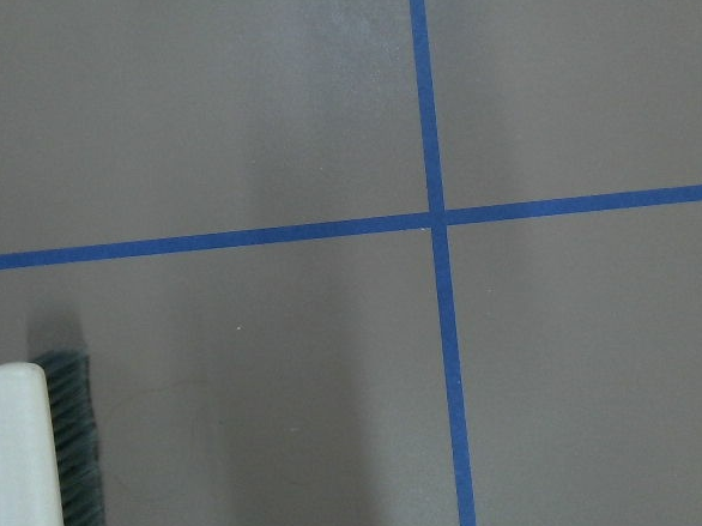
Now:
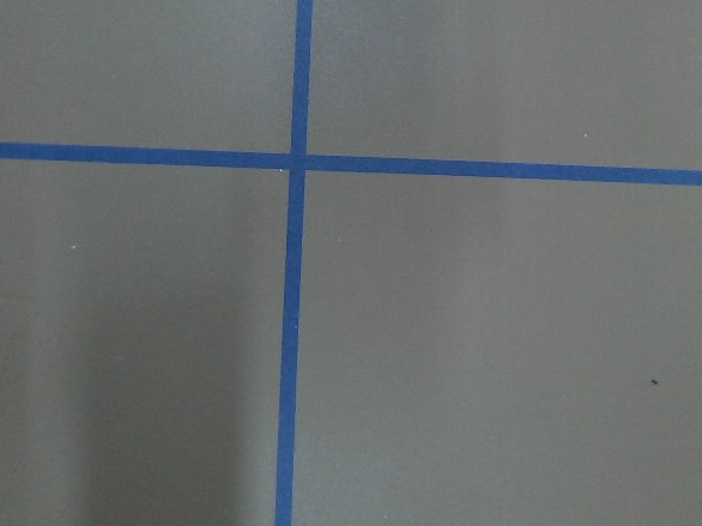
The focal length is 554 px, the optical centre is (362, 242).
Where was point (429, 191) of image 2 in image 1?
[574, 230]
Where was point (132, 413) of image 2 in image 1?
[313, 481]
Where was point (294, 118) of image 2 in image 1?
[428, 176]
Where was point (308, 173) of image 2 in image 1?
[449, 228]
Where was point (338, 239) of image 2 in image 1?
[488, 290]
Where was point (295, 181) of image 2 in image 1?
[438, 238]
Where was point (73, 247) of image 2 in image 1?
[239, 328]
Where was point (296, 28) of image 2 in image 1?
[419, 88]
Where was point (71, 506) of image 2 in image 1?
out of view
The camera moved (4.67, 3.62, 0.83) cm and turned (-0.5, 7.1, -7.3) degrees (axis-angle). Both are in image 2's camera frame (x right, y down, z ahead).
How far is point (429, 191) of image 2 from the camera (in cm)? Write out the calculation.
In image 1: (574, 230)
Lens distortion: small
Without the rotation = (574, 230) rotated by (0.5, -7.1, 7.3) degrees = (499, 247)
Disparity in x = 499 - 429 = 70 px
Pixels from centre = 499 - 362 = 137 px
Depth = (focal length × move right - pixels from centre × move ahead) / disparity = (554 × 4.67 - 137 × 0.83) / 70 = (2587.18 - 113.71) / 70 = 2473.47 / 70 = 35.3 cm
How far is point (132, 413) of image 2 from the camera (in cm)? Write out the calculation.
In image 1: (313, 481)
Lens distortion: small
Without the rotation = (313, 481) rotated by (0.5, -7.1, 7.3) degrees = (213, 468)
Disparity in x = 213 - 132 = 81 px
Pixels from centre = 213 - 362 = -149 px
Depth = (focal length × move right - pixels from centre × move ahead) / disparity = (554 × 4.67 - (-149) × 0.83) / 81 = (2587.18 - (-123.67)) / 81 = 2710.85 / 81 = 33.5 cm
